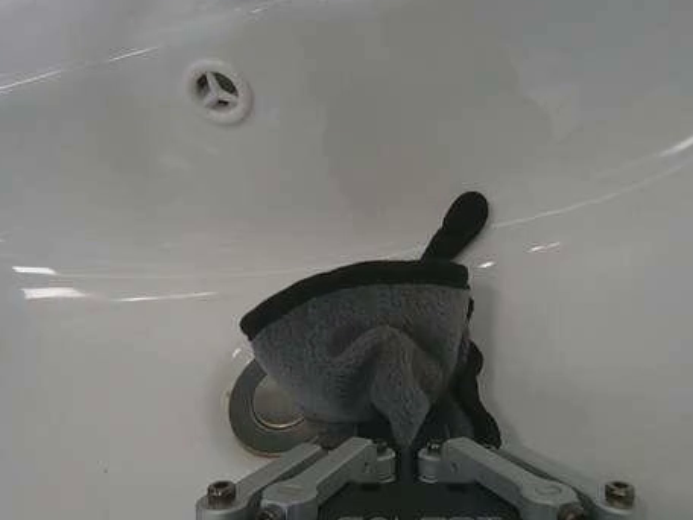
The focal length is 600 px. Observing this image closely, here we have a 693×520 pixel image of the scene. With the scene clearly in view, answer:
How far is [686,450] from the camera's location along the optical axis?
0.616 ft

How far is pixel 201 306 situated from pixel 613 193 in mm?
199

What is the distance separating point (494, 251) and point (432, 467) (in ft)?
0.41

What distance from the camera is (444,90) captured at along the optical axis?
0.23 m

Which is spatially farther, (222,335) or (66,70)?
(222,335)

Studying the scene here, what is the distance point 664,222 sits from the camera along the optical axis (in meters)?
0.22

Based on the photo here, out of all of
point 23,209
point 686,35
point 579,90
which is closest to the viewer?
point 686,35

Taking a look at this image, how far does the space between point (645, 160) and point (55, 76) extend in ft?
0.82

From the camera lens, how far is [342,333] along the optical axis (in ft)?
0.59

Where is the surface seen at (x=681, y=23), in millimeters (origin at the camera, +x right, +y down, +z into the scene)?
(111, -78, 195)

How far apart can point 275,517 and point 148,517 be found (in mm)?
169

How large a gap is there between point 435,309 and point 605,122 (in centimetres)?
10.5

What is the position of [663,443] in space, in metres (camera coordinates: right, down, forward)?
(0.107, 0.062, 0.192)

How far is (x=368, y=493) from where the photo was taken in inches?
5.30

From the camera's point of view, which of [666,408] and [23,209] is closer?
[666,408]

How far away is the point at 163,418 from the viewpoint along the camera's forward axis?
0.28 m

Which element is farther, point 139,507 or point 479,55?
point 139,507

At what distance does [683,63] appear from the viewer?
0.20 meters

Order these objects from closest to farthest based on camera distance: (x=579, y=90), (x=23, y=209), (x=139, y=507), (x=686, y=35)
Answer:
(x=686, y=35) < (x=579, y=90) < (x=139, y=507) < (x=23, y=209)

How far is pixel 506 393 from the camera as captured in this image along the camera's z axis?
0.23 m

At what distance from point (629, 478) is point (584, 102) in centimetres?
13.5

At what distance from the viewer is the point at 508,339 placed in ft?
0.78

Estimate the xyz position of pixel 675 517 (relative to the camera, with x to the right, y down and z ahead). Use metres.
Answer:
(0.104, 0.082, 0.178)
